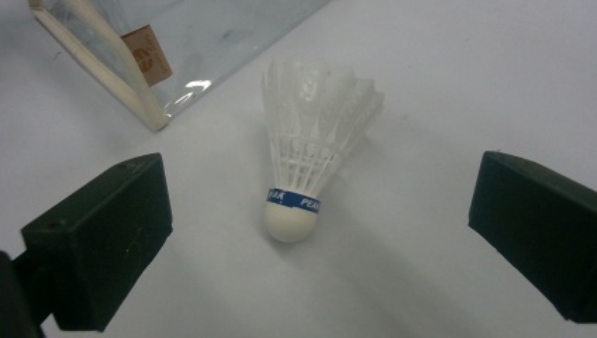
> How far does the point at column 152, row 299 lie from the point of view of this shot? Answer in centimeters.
About 15.2cm.
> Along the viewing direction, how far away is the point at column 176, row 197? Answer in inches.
About 6.9in.
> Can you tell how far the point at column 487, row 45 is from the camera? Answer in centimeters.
About 20.4cm.
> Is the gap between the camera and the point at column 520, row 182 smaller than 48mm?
Nope.
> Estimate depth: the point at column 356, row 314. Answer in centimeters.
About 13.8cm.
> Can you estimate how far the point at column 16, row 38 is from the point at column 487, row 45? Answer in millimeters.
About 380mm.
